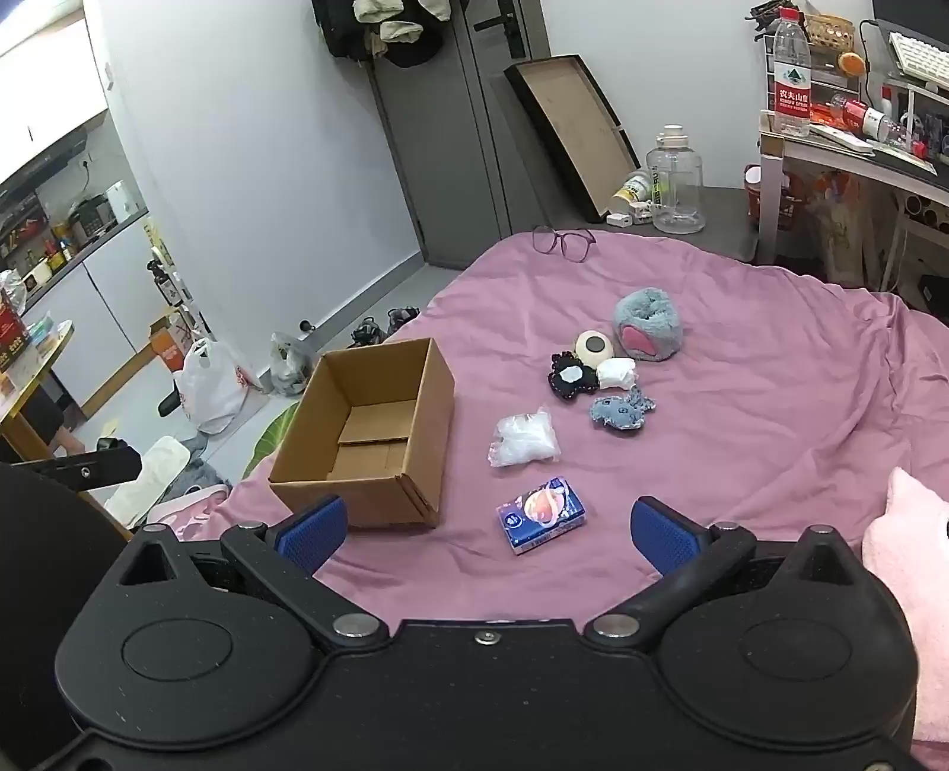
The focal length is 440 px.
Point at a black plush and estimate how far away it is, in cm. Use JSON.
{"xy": [588, 384], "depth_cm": 51.2}
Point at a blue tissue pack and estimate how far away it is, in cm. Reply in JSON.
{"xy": [551, 509], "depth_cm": 38.7}
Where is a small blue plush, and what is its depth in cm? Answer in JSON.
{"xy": [624, 413], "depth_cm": 44.9}
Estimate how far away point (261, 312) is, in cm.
139.4
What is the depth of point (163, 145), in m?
0.895
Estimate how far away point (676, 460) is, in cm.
40.6
